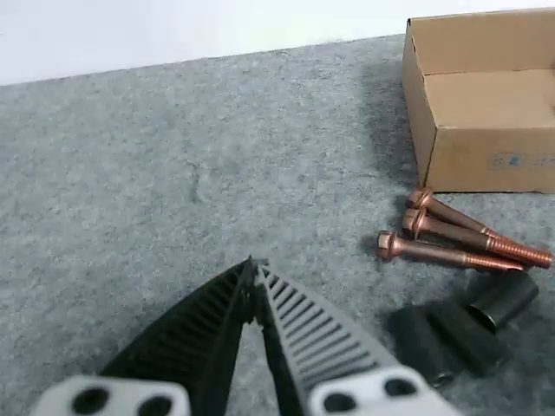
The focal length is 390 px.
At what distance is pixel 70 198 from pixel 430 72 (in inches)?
12.32

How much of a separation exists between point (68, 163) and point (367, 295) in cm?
27.0

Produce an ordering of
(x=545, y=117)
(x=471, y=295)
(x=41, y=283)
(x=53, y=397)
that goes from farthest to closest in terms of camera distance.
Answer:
(x=545, y=117), (x=41, y=283), (x=471, y=295), (x=53, y=397)

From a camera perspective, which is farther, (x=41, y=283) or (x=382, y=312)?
(x=41, y=283)

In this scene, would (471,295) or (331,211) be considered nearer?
(471,295)

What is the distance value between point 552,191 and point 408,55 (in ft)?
0.502

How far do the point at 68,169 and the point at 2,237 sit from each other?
0.074 metres

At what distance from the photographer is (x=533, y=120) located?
11.25 inches

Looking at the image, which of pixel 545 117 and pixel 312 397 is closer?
pixel 312 397

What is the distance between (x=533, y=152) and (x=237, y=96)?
0.810 ft

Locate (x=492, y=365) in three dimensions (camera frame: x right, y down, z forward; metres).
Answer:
(0.091, 0.065, 0.165)

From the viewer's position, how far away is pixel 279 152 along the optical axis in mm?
304

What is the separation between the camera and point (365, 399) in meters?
0.073

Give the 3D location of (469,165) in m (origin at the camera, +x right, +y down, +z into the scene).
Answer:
(0.113, -0.026, 0.231)

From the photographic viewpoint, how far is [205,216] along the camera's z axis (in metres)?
0.268

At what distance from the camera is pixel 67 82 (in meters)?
0.436

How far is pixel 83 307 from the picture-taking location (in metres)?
0.232

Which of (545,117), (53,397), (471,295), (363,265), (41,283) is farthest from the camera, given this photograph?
(545,117)

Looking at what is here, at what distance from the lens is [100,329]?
0.723 ft

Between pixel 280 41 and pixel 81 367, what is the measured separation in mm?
354

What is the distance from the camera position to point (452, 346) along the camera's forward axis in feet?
0.582

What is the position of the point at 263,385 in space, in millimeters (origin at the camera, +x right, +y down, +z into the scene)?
(-7, 83, 187)

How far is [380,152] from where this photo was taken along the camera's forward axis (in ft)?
0.943
